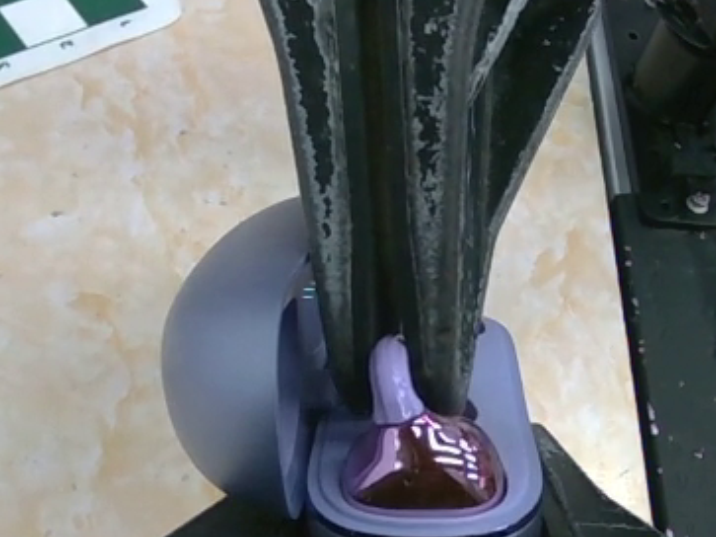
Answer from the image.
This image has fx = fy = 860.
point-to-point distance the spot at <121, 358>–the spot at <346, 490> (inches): 13.5
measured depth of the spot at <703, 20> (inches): 17.6
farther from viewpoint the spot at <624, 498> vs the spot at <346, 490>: spot at <624, 498>
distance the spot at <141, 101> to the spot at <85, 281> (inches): 4.7
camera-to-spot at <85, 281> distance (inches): 17.0
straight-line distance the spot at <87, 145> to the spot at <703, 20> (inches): 13.2
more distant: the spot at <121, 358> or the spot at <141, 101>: spot at <141, 101>
